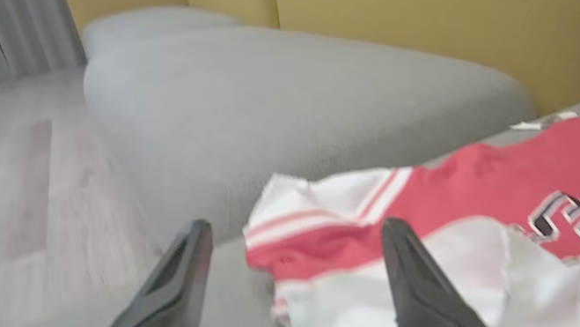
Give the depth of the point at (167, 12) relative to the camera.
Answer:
213.5 cm
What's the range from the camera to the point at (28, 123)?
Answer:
196.9 cm
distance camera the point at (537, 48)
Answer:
68.3 cm
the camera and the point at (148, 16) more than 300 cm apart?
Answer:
No
